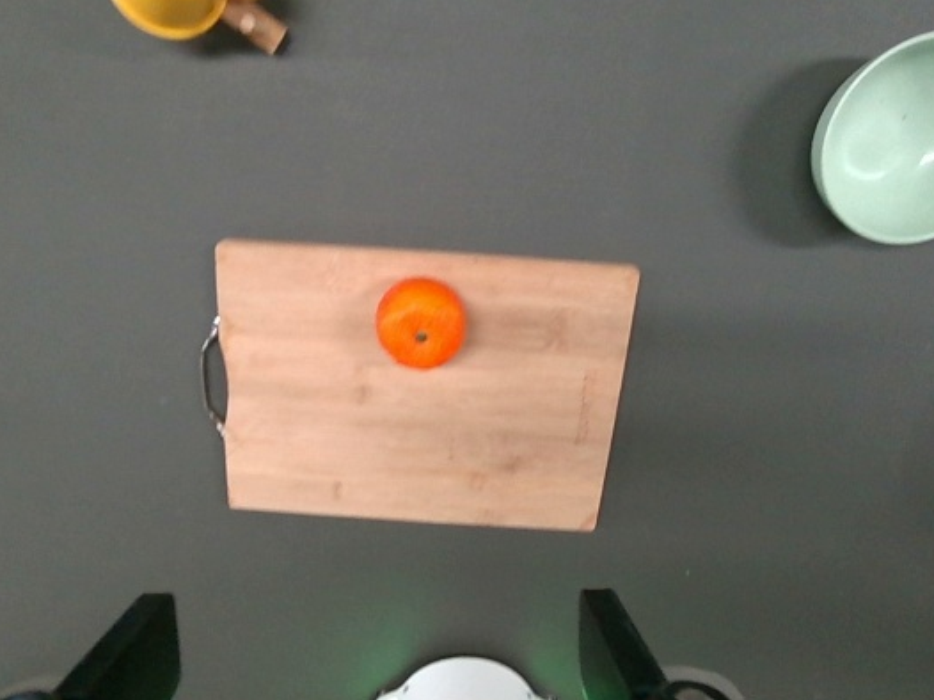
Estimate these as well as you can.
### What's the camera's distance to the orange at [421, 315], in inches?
19.4

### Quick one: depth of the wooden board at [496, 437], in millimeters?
585

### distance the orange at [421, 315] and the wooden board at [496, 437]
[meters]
0.147

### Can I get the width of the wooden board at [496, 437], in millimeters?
323

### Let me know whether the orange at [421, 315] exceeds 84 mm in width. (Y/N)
N

